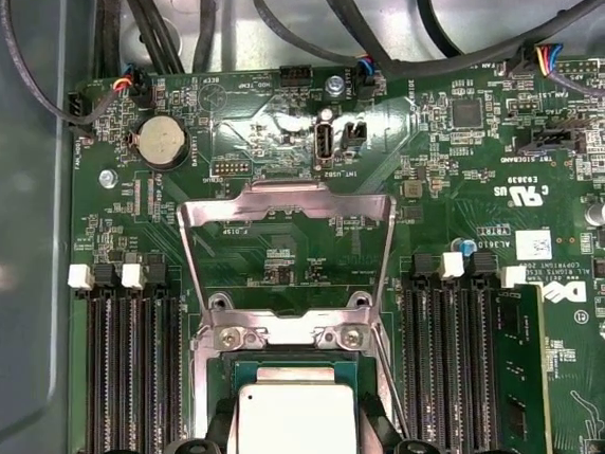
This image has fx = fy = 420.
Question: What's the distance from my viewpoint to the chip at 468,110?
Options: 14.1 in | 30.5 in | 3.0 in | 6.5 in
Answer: 6.5 in

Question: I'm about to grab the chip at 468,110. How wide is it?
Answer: 0.4 in.

